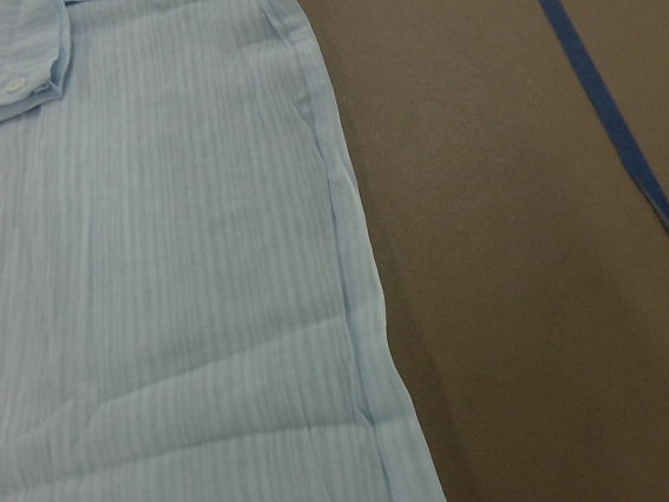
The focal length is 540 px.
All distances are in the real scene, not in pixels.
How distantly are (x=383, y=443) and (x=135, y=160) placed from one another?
0.605 ft

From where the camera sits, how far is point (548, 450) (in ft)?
0.632

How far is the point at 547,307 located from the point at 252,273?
0.124m

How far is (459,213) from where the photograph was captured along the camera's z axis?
23.7 cm

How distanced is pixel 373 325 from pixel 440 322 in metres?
0.027

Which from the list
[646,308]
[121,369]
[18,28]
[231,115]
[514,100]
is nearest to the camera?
[646,308]

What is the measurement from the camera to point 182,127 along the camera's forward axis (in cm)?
28.2

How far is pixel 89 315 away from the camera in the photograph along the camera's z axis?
0.246 m

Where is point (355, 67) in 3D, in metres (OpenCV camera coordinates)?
(0.011, -0.095, 0.280)

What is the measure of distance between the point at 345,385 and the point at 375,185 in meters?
0.092

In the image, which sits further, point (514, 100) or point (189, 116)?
point (189, 116)

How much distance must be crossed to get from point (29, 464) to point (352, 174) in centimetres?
18.2

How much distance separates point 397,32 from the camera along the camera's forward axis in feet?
0.935

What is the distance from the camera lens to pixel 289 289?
23.4 centimetres

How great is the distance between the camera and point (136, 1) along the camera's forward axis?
32.3 centimetres

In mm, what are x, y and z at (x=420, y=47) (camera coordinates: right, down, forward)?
(44, -104, 278)

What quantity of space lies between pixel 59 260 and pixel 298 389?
0.135 m

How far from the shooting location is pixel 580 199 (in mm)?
230

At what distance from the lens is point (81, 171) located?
28.2 cm

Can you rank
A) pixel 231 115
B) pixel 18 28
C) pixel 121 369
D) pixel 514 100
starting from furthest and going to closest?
1. pixel 18 28
2. pixel 231 115
3. pixel 514 100
4. pixel 121 369

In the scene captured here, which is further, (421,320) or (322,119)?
(322,119)

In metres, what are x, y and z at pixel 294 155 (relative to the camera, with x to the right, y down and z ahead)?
(-0.019, -0.046, 0.263)

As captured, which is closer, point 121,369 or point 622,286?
point 622,286
